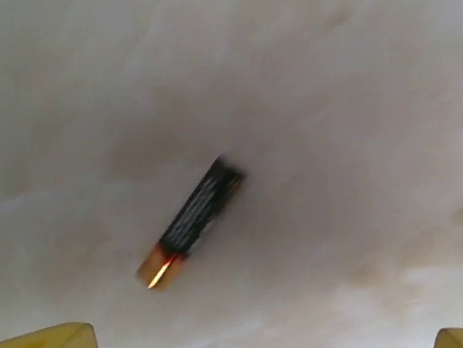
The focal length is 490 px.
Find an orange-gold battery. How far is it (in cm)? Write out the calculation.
Position in the image: (160, 268)
Opposite edges: (146, 257), (173, 278)
Apparent size = sqrt((173 - 146)**2 + (278 - 257)**2) = 34 px
Real size ~ 1.0 cm
Distance from the camera = focal length * real size / apparent size = 490 * 1.0 / 34 = 14.4 cm
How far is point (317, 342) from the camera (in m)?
0.146
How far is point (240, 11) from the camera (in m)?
0.142
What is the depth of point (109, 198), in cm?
14.8
